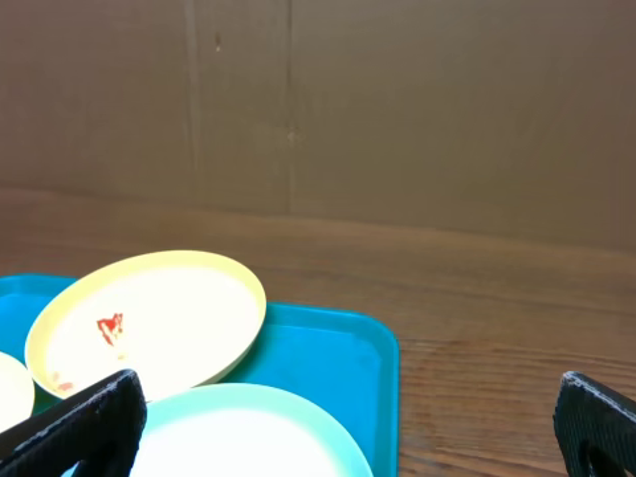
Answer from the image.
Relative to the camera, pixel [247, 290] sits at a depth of 41.6 cm.
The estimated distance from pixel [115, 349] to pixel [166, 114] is 38.4 cm.
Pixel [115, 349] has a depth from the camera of 36.7 cm.
